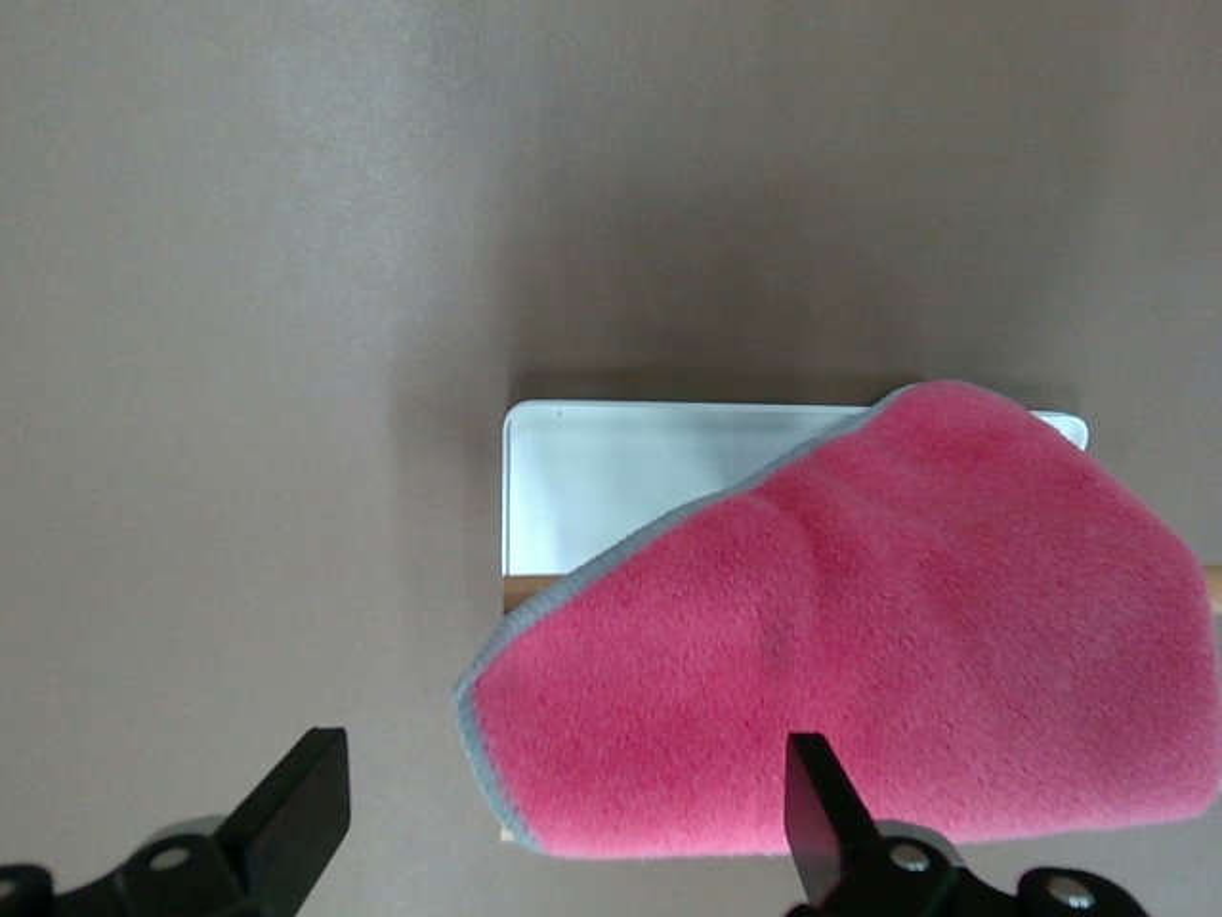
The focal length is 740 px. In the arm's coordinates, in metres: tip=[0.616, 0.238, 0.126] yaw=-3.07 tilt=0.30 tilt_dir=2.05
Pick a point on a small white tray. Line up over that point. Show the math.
Small white tray: pixel (596, 469)
Where the gripper would land: (568, 726)
Gap right in the picture ≈ 0.019 m
Gap up in the picture ≈ 0.016 m
Picture right, in the arm's axes = (cos(yaw), sin(yaw)) = (cos(-3.07), sin(-3.07)) = (-0.997, -0.072)
Picture up, in the arm's axes = (-sin(yaw), cos(yaw)) = (0.072, -0.997)
Move = gap right * picture right + gap up * picture up = 0.019 * (-0.997, -0.072) + 0.016 * (0.072, -0.997) = (-0.018, -0.017) m
New position = tip + move = (0.616, 0.238) + (-0.018, -0.017) = (0.598, 0.221) m
Length of the move = sqrt((-0.018)^2 + (-0.017)^2) = 0.025 m
Lined up already (within 0.02 m)? 0.025 >= 0.02, so no
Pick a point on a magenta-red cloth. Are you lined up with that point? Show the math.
Magenta-red cloth: pixel (940, 593)
Where the gripper would land: (568, 726)
Gap right in the picture ≈ 0.099 m
Gap up in the picture ≈ 0.015 m
Picture right, in the arm's axes = (cos(yaw), sin(yaw)) = (cos(-3.07), sin(-3.07)) = (-0.997, -0.072)
Picture up, in the arm's axes = (-sin(yaw), cos(yaw)) = (0.072, -0.997)
Move = gap right * picture right + gap up * picture up = 0.099 * (-0.997, -0.072) + 0.015 * (0.072, -0.997) = (-0.098, -0.022) m
New position = tip + move = (0.616, 0.238) + (-0.098, -0.022) = (0.518, 0.216) m
Length of the move = sqrt((-0.098)^2 + (-0.022)^2) = 0.100 m
Lined up (within 0.02 m)? 0.100 >= 0.02, so no
